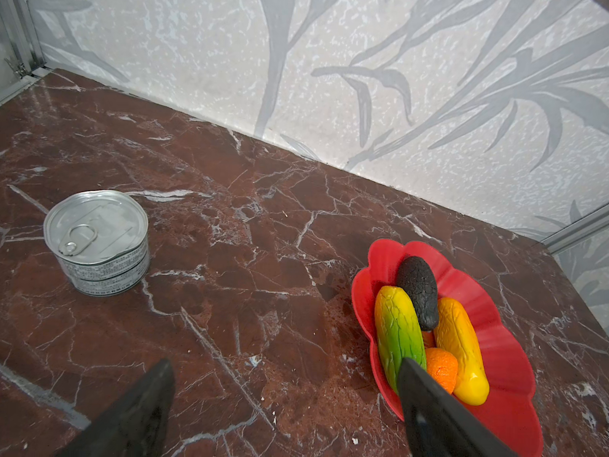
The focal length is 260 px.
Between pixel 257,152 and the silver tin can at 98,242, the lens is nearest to the silver tin can at 98,242.
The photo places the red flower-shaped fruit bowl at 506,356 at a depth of 362 mm.
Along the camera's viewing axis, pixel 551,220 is 699 mm out.
